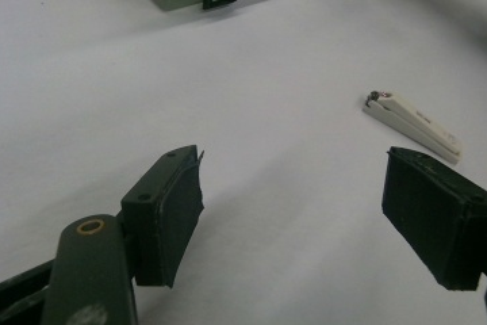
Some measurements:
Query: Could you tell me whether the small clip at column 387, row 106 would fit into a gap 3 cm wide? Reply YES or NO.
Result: YES
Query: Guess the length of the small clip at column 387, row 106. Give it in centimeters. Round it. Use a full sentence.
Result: The length of the small clip at column 387, row 106 is about 7 cm.
